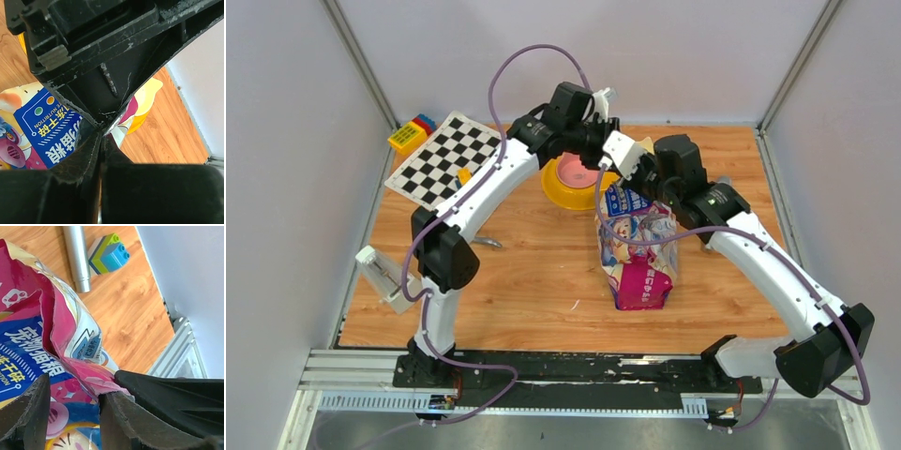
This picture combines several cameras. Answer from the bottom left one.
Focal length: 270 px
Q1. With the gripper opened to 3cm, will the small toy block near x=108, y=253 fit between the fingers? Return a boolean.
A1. false

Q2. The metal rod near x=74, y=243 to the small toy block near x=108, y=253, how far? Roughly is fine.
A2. 6cm

